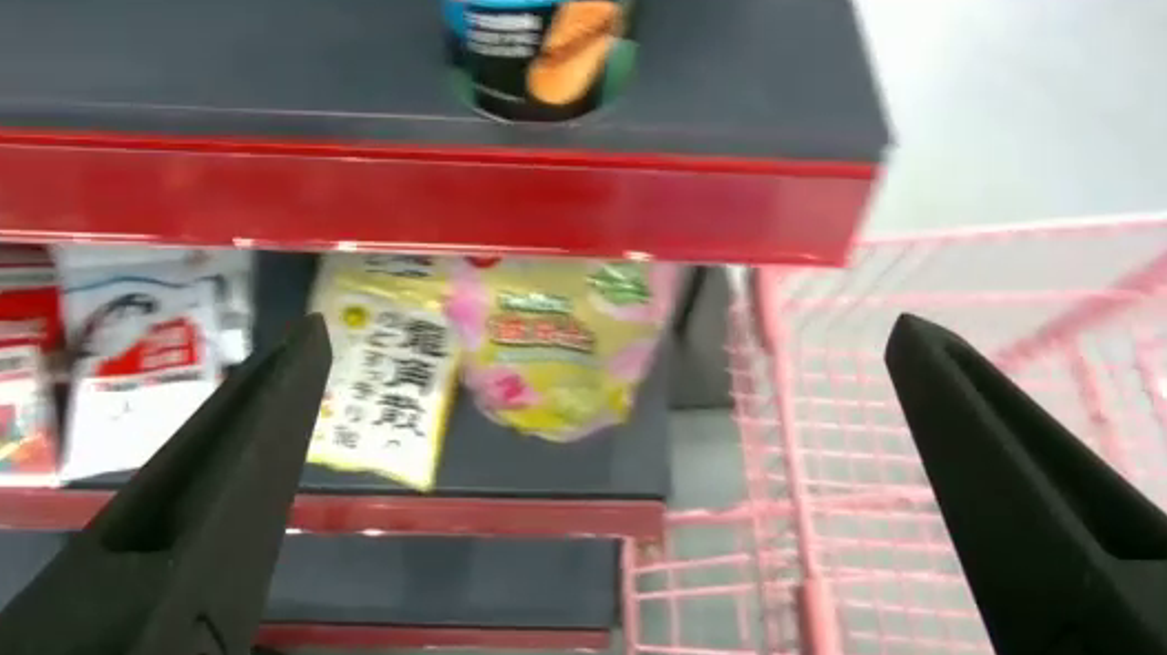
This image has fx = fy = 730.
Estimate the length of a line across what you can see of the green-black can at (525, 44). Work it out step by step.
Real size ≈ 5.6 cm
Edges: (448, 44), (632, 44)
Apparent size = 632 - 448 = 184 px
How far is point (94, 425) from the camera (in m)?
0.610
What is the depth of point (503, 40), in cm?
20.6
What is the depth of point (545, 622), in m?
0.962
